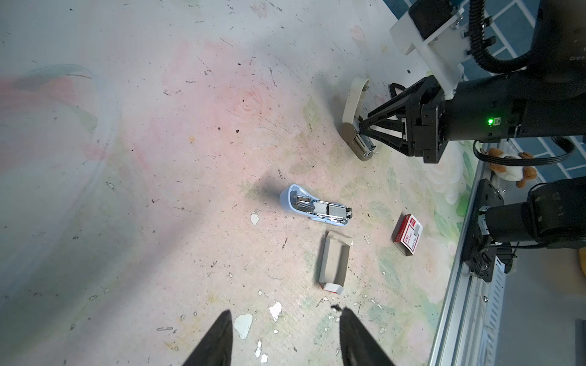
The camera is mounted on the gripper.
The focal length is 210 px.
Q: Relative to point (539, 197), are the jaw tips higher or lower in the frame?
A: Lower.
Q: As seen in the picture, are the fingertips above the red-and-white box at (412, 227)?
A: No.
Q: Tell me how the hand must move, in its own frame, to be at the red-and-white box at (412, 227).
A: Right by 195 mm, down by 87 mm, forward by 196 mm.
